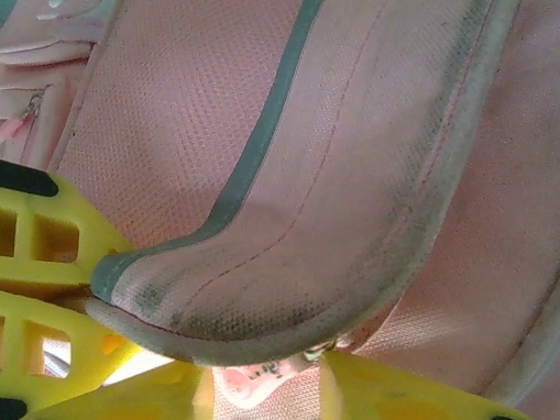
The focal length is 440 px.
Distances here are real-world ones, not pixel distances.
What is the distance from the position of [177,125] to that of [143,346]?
7.4cm

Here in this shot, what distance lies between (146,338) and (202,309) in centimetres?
1.3

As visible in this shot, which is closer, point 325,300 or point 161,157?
point 325,300

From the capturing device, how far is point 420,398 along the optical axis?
7.0 centimetres

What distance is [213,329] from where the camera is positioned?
79mm

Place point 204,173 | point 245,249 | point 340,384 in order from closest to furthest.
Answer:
1. point 340,384
2. point 245,249
3. point 204,173

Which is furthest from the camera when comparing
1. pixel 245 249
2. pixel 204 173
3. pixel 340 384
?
pixel 204 173

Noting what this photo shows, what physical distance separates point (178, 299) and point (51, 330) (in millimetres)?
31

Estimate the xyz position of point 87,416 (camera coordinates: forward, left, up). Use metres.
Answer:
(0.064, 0.030, -0.032)

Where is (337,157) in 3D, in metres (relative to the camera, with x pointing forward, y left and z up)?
(0.103, -0.013, 0.012)

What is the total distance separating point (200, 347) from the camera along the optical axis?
0.079 metres

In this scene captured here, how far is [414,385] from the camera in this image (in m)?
0.074

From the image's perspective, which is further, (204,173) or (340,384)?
(204,173)

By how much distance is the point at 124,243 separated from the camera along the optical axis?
106 millimetres

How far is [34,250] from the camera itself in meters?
0.093

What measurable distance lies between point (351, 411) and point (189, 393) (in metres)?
0.026

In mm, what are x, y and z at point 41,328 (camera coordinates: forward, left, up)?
(89, 51, -25)

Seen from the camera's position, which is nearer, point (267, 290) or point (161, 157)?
point (267, 290)

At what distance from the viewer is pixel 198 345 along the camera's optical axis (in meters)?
0.079

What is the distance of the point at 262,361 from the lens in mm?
76

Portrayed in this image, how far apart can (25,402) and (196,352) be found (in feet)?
0.120

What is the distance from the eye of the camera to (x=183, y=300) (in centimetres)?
8.3
